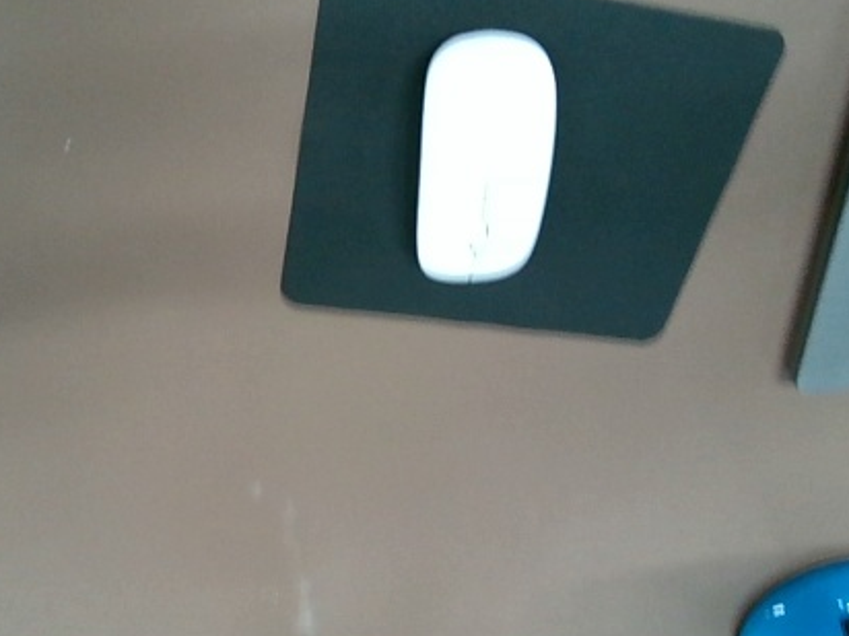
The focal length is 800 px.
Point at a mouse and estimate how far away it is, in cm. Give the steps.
Position in the image: (491, 85)
Edge pixels: (481, 282), (492, 29)
Apparent size = √((492 − 481)² + (282 − 29)²) = 253 px
Physical size ≈ 11.4 cm
Depth = focal length × physical size / apparent size = 800 × 11.4 / 253 = 36.0 cm
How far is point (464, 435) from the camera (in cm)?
45.8
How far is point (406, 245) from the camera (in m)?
0.390
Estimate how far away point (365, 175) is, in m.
0.369
